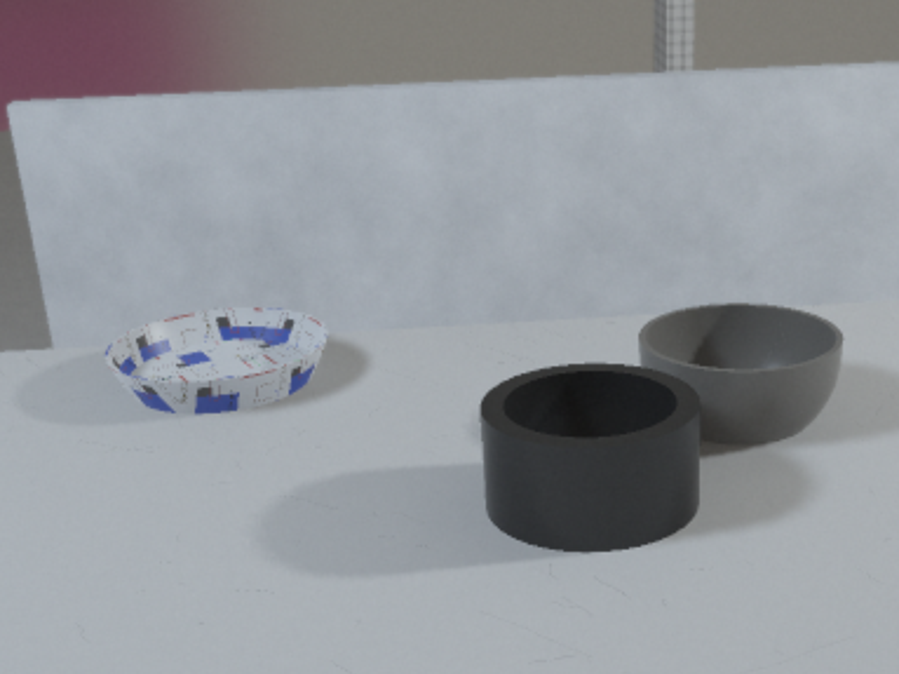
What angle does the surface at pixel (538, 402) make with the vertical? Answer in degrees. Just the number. 0
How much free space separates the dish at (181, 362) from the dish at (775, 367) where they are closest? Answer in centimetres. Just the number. 18.0
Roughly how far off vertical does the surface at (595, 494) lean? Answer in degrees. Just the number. 0
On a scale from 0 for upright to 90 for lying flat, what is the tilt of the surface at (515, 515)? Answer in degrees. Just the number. 0
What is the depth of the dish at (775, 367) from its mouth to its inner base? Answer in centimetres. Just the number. 4.1
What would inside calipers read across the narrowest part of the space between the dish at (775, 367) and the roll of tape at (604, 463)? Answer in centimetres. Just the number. 2.1
